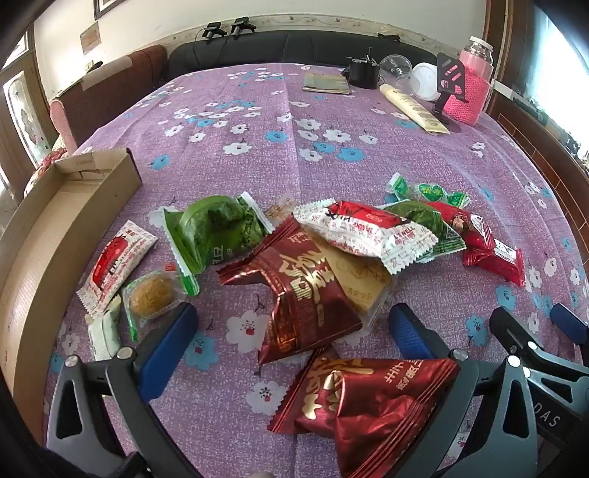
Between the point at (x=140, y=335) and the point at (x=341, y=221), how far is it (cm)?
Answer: Roughly 12.6 centimeters in a straight line.
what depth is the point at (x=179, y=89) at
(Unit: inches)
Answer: Roughly 14.2 inches.
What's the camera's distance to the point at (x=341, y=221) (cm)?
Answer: About 11.2 centimeters from the camera.
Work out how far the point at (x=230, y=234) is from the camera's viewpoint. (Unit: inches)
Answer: Approximately 4.5 inches.
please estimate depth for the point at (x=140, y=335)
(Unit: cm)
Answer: About 9.7 centimeters.
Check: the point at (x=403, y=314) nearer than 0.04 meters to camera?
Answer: No.
